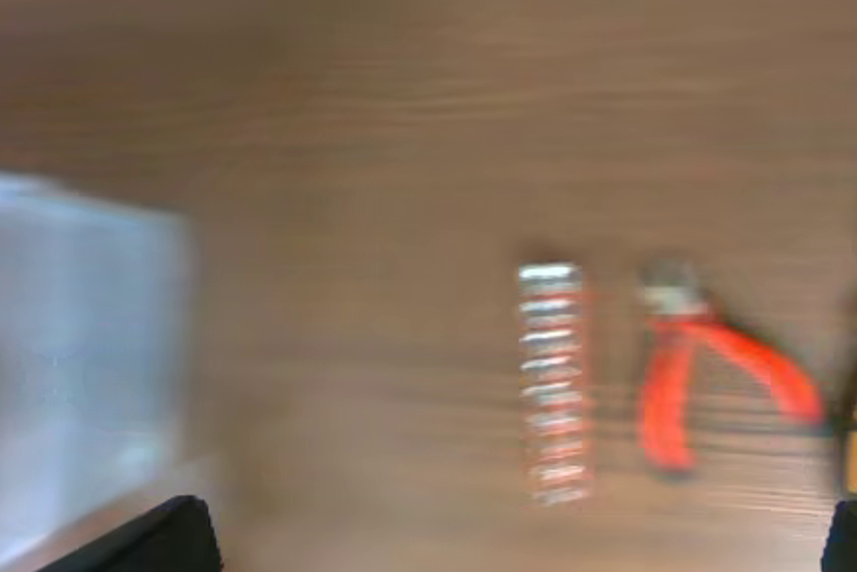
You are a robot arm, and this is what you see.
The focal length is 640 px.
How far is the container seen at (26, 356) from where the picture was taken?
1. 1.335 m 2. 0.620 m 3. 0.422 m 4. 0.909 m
3.
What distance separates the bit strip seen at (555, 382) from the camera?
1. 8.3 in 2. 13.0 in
2.
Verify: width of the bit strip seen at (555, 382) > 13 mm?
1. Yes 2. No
1.
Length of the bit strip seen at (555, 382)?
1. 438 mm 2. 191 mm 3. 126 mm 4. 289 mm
3.
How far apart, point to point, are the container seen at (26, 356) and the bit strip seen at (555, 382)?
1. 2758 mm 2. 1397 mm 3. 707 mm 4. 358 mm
4.
